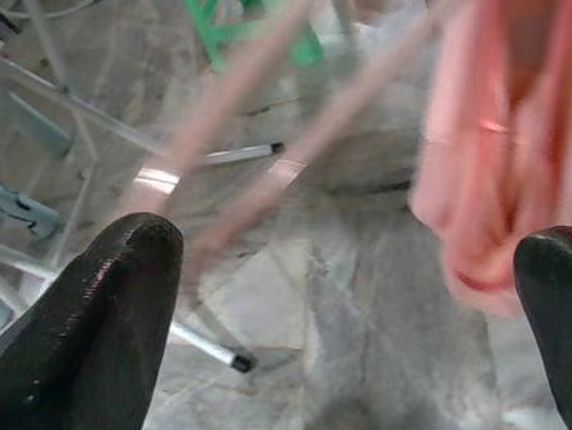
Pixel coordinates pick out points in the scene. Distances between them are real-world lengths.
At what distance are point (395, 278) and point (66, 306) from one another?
35.66 inches

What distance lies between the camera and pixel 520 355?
810 millimetres

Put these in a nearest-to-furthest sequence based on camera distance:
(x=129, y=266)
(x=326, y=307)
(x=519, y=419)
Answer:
(x=129, y=266), (x=519, y=419), (x=326, y=307)

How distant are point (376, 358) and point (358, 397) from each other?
70 millimetres

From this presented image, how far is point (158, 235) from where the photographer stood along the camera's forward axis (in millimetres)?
87

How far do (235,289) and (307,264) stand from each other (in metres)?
0.158

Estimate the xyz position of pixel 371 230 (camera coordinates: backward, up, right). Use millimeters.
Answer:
(-1001, -30, 165)

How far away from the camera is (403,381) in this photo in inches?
33.32

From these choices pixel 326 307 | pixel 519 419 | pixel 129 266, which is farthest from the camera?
pixel 326 307

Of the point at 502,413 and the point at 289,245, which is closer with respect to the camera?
the point at 502,413

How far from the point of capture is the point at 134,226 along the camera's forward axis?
0.087 m

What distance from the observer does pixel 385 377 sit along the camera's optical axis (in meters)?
0.858

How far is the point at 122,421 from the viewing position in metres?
0.075

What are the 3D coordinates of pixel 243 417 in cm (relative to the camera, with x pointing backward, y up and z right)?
(-90.6, -34.9, -7.2)

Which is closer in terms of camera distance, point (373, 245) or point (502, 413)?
point (502, 413)

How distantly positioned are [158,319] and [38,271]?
86.9cm

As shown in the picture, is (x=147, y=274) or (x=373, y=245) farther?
(x=373, y=245)

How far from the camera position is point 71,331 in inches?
2.48

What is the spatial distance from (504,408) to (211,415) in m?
0.492

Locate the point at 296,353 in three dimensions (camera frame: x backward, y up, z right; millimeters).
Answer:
(-929, -245, 20)

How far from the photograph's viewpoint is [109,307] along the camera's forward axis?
6.9 centimetres

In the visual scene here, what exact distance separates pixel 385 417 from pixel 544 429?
234 mm

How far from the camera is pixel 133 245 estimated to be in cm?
8.1
